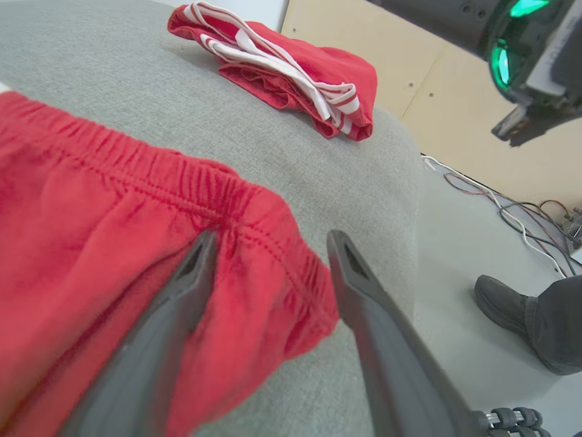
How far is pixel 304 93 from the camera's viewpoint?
244mm

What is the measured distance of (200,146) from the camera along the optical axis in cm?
17.9

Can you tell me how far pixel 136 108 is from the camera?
7.12 inches

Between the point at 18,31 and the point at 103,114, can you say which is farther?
the point at 18,31

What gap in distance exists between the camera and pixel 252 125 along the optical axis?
224mm

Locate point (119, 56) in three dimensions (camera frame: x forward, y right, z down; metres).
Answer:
(0.231, -0.144, -0.136)

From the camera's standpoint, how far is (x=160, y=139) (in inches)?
6.61

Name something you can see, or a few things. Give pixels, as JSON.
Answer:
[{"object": "floor", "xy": [462, 243]}, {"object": "beige panel", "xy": [425, 67]}]

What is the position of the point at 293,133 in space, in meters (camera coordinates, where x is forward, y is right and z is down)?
(0.240, 0.001, -0.069)

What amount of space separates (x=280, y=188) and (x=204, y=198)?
79 mm

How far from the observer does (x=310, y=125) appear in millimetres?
260

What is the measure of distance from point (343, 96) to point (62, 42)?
0.762 feet

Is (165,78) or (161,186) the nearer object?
(161,186)

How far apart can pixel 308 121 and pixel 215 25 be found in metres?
0.11

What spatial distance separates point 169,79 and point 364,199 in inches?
7.14

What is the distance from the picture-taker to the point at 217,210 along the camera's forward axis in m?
0.11

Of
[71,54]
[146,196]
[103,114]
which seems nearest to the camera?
[146,196]

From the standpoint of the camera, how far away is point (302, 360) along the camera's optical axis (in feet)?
0.39
